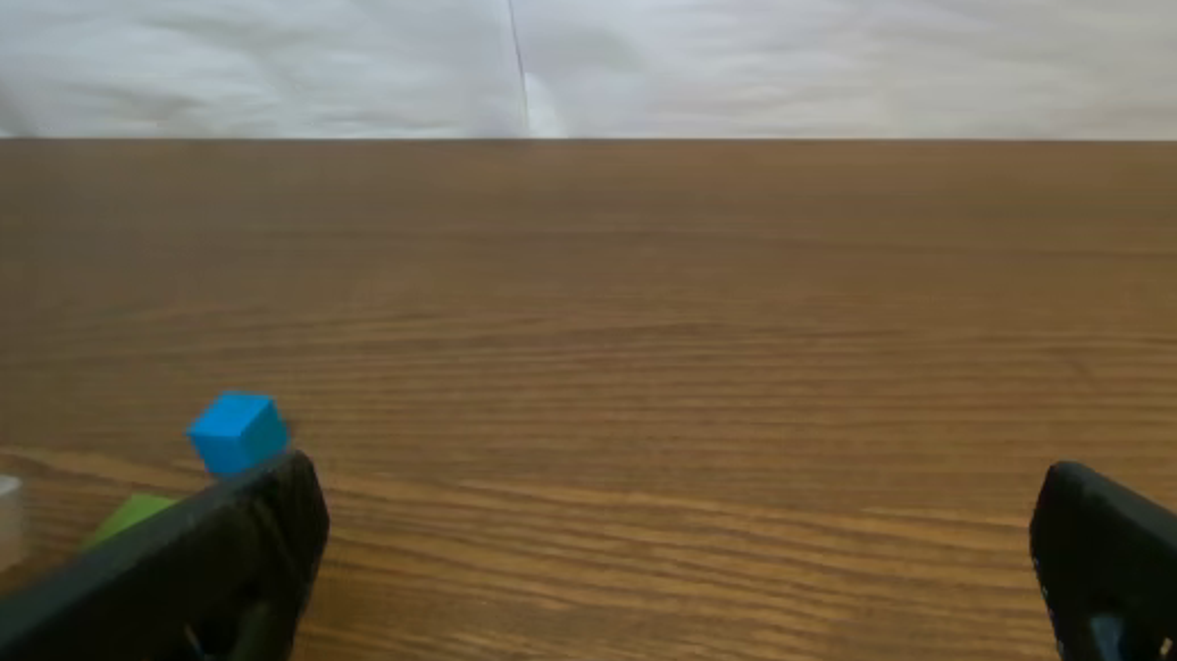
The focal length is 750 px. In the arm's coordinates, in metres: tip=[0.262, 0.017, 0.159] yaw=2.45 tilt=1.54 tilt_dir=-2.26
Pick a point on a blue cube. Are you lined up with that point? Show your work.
Blue cube: at (239, 434)
Spot straight below the gripper: below the image
Error right in the image ≈ -0.206 m
Error up in the image ≈ 0.176 m
Image right, in the arm's axes = (cos(yaw), sin(yaw)) = (cos(2.45), sin(2.45)) = (-0.770, 0.638)
Image up, in the arm's axes = (-sin(yaw), cos(yaw)) = (-0.638, -0.770)
Move = error right × image right + error up × image up = -0.206 × (-0.770, 0.638) + 0.176 × (-0.638, -0.770) = (0.046, -0.267) m
Target = tip + move = (0.262, 0.017) + (0.046, -0.267) = (0.308, -0.250) m
Distance to move = √(0.046² + (-0.267)²) = 0.271 m
Lined up (within 0.02 m)? 0.271 ≥ 0.02, so no
